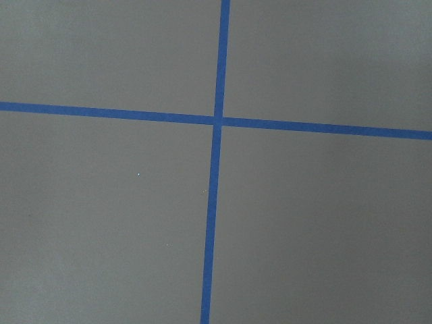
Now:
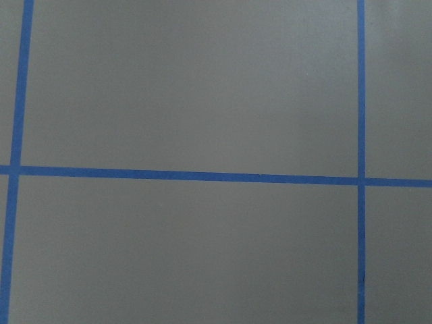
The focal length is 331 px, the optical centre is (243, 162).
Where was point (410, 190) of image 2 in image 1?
out of view
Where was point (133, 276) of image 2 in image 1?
[331, 236]
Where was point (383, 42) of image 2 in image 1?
out of view
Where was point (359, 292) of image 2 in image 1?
out of view
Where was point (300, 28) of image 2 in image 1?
out of view
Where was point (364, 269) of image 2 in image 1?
out of view
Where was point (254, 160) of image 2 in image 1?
out of view
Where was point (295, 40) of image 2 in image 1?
out of view
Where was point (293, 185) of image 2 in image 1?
out of view
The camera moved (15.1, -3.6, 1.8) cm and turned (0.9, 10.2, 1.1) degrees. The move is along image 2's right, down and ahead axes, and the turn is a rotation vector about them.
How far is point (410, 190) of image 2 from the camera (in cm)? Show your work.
Match in image 1: out of view, so can't triangulate
Depth by eye ≈ 43.0 cm
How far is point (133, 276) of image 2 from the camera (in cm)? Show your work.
Match in image 1: (331, 236)
Lens distortion: small
Corrected for the turn = (331, 236) rotated by (-0.9, -10.2, -1.1) degrees = (272, 238)
Parallax in x = 272 − 133 = 139 px
Pixels from centre = 272 − 243 = 29 px
Depth = (focal length × move right − pixels from centre × move ahead) / parallax = (331 × 15.1 − 29 × 1.8) / 139 = (4998.1 − 52.2) / 139 = 4945.9 / 139 = 35.6 cm
